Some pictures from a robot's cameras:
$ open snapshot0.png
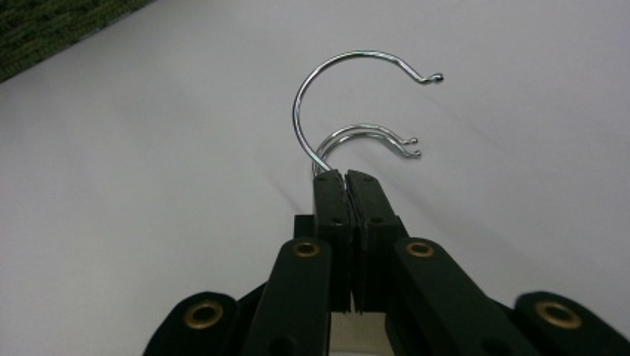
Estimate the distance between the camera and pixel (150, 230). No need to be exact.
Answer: Its depth is about 164 millimetres.
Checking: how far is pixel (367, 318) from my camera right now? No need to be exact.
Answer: It's about 110 millimetres away.
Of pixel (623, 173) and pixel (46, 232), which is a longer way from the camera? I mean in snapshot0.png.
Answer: Pixel (46, 232) is further away.
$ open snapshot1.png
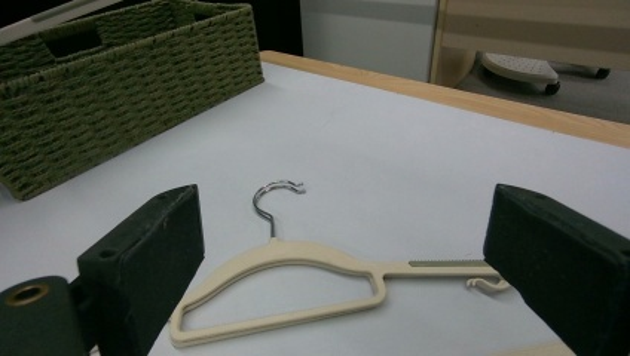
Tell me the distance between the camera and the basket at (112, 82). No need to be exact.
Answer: Looks like 382 millimetres.
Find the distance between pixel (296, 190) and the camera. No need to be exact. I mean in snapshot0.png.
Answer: Roughly 164 millimetres from the viewpoint.
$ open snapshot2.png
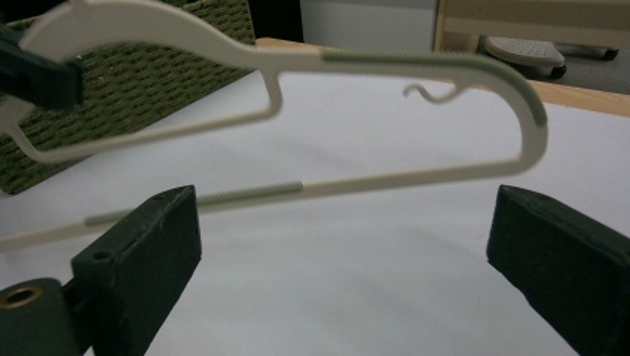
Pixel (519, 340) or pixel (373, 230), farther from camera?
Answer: That's pixel (373, 230).
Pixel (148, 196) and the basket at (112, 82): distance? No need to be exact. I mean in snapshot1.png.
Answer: 151 millimetres
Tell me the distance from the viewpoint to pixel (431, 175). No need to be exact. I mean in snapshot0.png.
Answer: About 157 millimetres from the camera.
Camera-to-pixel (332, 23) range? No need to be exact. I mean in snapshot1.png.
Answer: 1630 millimetres.
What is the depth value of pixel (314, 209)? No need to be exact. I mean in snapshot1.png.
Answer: I'd say 309 millimetres.
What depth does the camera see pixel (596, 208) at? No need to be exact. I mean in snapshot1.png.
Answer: Roughly 276 millimetres.
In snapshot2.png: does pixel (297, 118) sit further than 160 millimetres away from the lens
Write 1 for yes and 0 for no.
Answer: 1
